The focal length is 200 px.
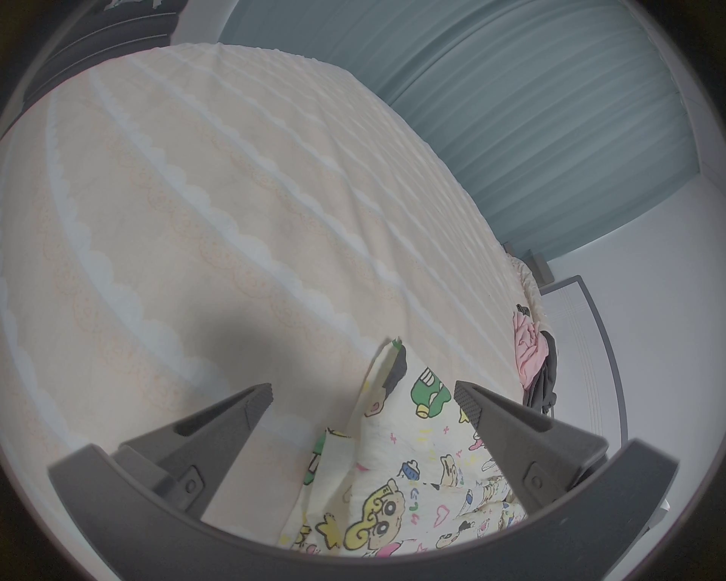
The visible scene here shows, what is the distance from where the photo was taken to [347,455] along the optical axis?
0.318 ft

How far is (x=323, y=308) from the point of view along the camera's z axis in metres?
0.14

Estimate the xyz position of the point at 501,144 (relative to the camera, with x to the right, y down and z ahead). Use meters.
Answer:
(0.858, -0.905, 0.877)

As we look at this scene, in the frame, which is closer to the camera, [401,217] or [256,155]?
[256,155]

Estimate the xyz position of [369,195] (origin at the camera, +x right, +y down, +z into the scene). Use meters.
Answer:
(0.009, -0.121, 0.237)

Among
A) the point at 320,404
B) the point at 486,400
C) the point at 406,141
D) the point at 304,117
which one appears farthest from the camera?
the point at 406,141

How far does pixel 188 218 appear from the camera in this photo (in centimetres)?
9.5

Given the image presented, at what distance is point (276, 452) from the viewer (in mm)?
83

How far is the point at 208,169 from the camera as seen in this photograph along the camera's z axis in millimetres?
113

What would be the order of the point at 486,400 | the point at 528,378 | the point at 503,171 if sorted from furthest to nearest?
the point at 503,171 → the point at 528,378 → the point at 486,400

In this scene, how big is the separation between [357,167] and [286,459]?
1.040 ft

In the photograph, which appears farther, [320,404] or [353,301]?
[353,301]

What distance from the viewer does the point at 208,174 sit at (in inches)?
4.39

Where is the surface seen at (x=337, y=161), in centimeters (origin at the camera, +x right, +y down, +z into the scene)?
(-3.3, -16.3, 22.0)

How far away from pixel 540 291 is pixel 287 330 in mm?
1825

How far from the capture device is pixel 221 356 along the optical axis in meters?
0.09

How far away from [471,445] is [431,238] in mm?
306

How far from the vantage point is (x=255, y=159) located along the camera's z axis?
14.4 cm

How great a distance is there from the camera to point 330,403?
114 millimetres

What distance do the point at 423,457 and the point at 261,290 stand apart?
0.589ft

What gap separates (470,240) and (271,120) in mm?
544

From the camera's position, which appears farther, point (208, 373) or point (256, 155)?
point (256, 155)

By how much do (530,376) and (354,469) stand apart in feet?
1.94
